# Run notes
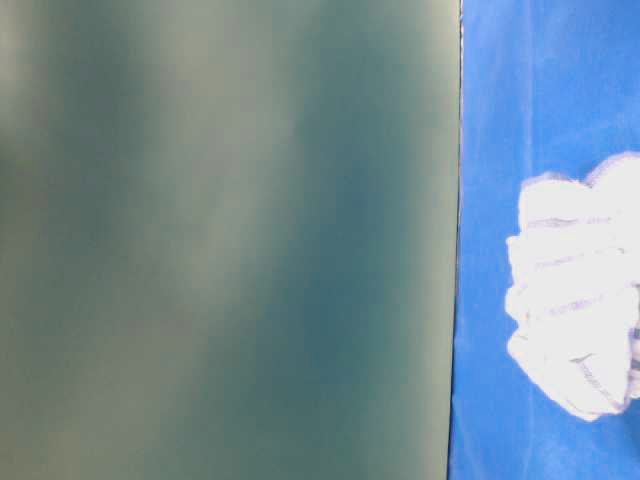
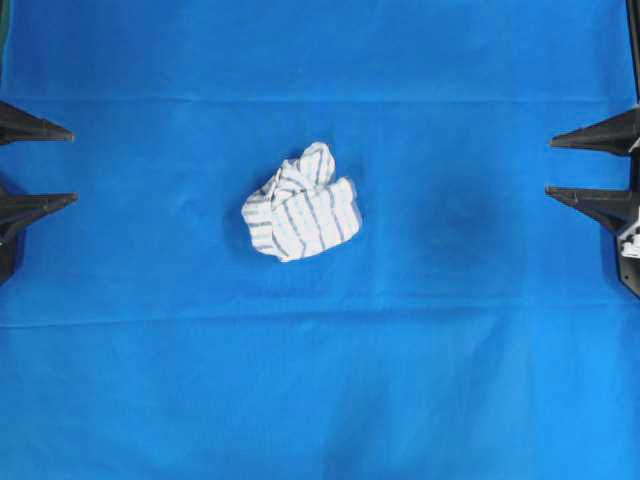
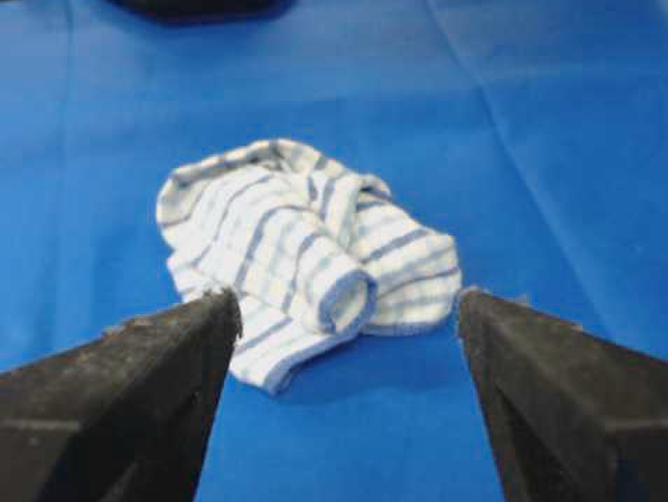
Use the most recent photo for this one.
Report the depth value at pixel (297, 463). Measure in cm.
38.7
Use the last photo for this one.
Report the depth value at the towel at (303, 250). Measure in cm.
41.0
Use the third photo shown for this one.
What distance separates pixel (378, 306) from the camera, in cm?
44.1
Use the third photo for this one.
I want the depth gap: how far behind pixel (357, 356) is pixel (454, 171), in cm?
12.1
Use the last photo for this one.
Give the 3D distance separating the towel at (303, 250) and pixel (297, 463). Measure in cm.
9.4
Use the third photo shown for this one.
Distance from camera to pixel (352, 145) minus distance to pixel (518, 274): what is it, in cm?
10.2
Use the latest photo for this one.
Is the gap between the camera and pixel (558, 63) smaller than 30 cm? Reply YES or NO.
NO
